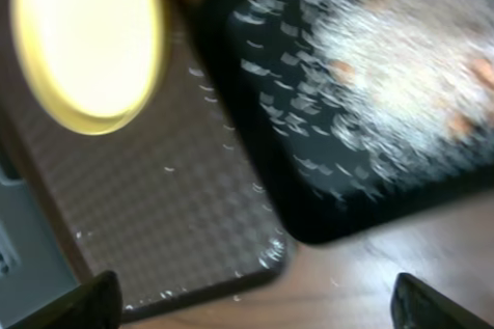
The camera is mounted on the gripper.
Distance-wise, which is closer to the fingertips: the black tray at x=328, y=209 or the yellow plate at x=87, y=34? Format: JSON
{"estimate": "black tray"}
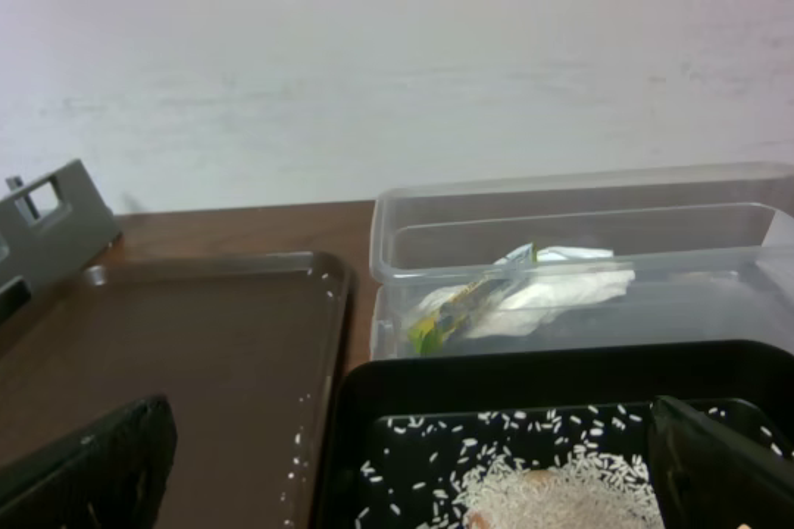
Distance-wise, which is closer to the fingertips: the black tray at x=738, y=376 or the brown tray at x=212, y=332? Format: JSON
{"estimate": "black tray"}
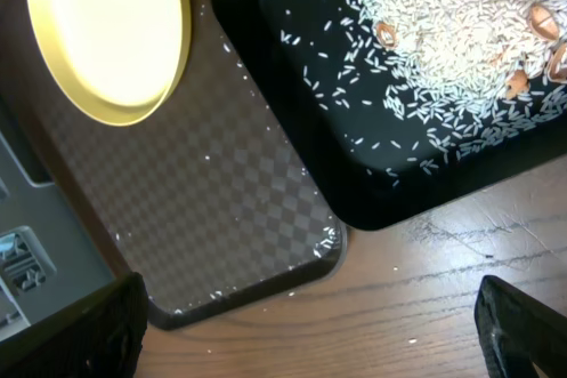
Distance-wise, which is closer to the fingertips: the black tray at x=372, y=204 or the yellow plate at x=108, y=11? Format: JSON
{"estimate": "black tray"}
